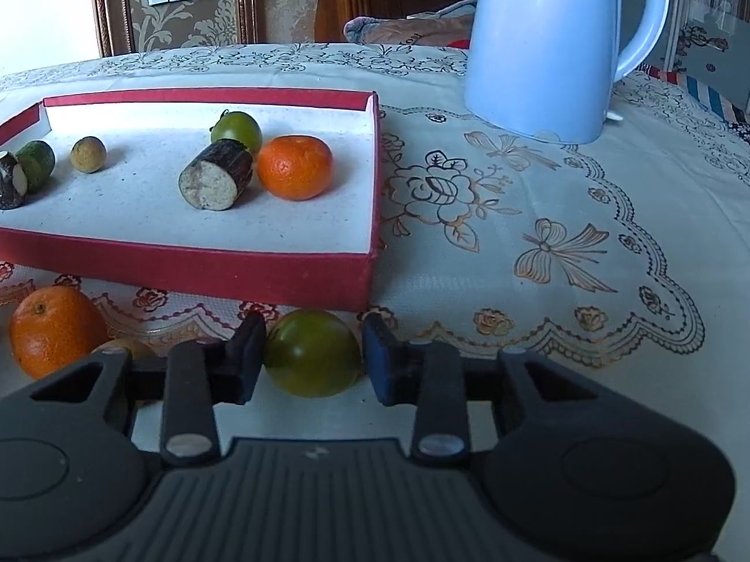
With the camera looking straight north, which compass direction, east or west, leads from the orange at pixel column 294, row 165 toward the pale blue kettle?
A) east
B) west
A) east

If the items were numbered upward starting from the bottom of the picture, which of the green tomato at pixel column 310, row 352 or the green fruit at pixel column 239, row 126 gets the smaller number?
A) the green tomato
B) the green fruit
A) the green tomato

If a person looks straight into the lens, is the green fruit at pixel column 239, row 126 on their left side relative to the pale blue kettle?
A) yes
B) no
B) no

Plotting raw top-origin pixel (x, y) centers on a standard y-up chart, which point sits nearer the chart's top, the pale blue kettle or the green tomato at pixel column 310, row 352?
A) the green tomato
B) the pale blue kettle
A) the green tomato

